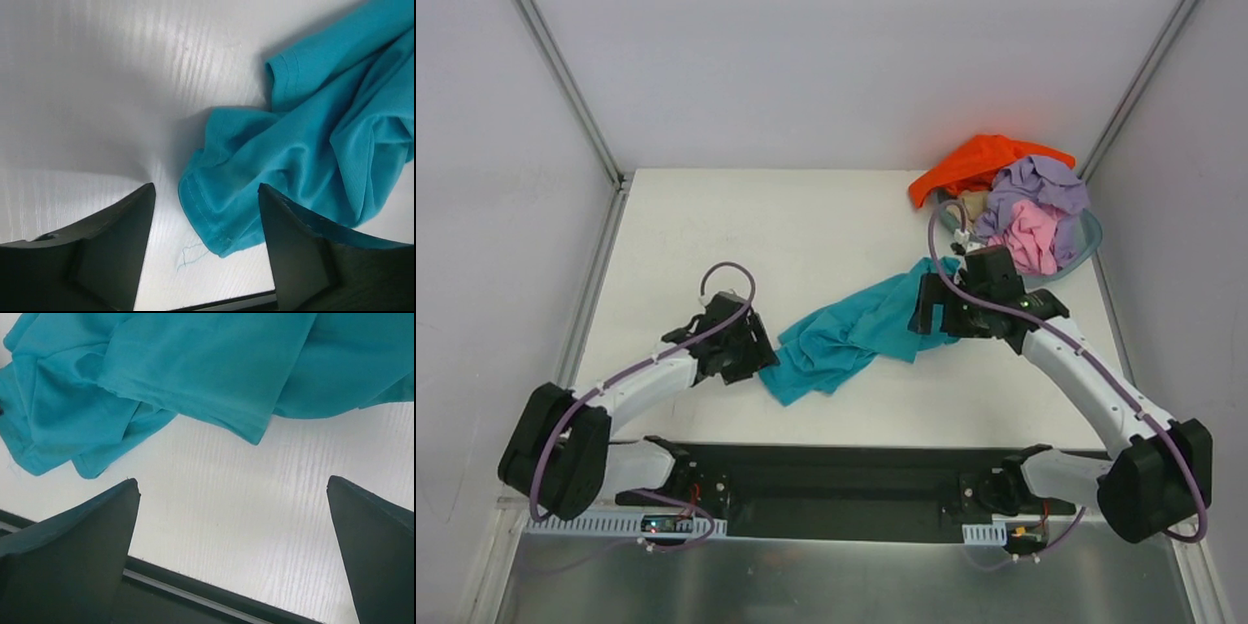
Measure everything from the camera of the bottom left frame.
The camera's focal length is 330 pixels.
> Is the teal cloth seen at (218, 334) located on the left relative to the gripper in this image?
Yes.
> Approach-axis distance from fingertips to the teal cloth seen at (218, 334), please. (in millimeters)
122 mm.
